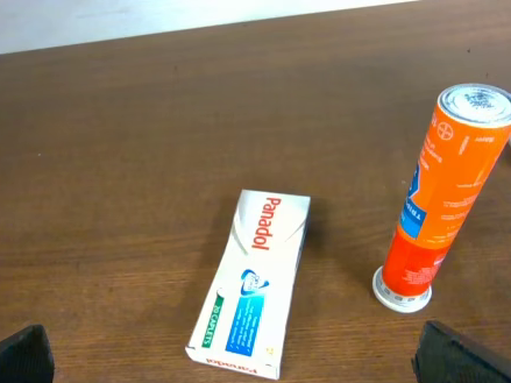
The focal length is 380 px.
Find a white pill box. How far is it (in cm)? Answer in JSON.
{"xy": [238, 338], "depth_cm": 20.3}
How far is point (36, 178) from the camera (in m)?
0.362
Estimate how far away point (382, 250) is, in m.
0.262
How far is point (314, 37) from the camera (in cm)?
49.5
